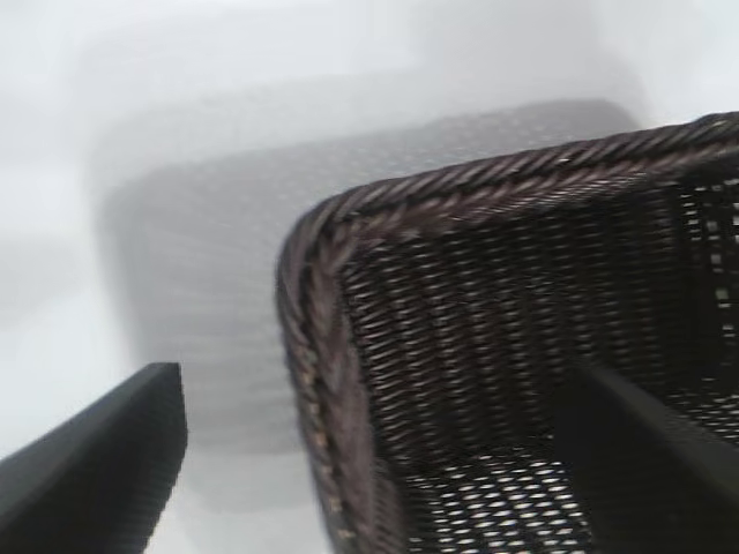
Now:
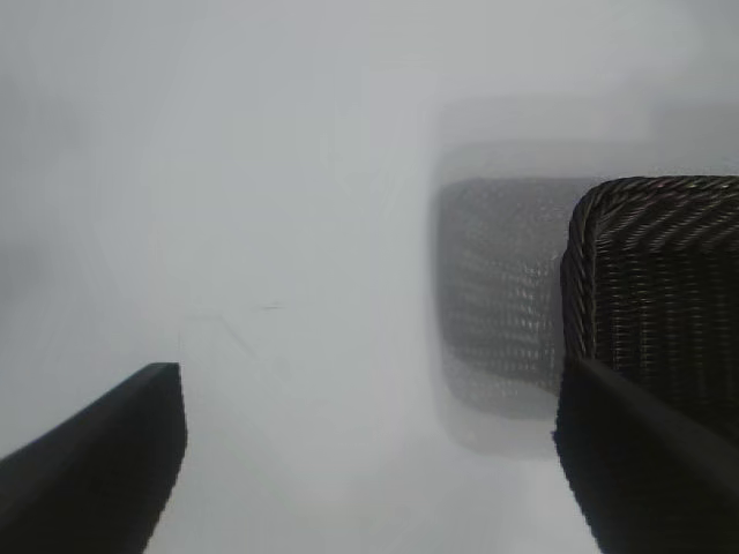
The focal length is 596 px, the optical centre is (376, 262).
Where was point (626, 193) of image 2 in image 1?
[358, 217]
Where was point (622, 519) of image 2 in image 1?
on the gripper
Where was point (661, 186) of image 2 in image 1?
[414, 191]
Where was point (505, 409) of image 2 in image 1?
[274, 496]
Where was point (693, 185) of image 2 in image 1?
[465, 179]
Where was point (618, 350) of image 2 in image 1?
[413, 382]
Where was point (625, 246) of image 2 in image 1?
[403, 237]
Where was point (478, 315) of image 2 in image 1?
[212, 378]
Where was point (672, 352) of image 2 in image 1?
[482, 367]
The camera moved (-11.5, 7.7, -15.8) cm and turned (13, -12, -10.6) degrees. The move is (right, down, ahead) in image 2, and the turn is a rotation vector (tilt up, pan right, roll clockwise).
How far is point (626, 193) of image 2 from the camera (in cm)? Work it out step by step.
In image 1: (358, 217)
Lens distortion: small
Corrected for the turn = (358, 217) rotated by (-13, 12, 10.6) degrees = (480, 362)
Disparity in y = 362 − 193 = 169 px
Pixels from centre = 362 − 262 = 100 px
Depth = (focal length × move down − pixels from centre × move ahead) ÷ disparity = (596 × 7.7 − 100 × (-15.8)) ÷ 169 = (4589.2 − (-1580)) ÷ 169 = 6169.2 ÷ 169 = 36.5 cm
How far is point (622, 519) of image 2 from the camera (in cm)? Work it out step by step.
In image 1: it moves with the camera, so can't triangulate
Estimated depth ≈ 10.1 cm
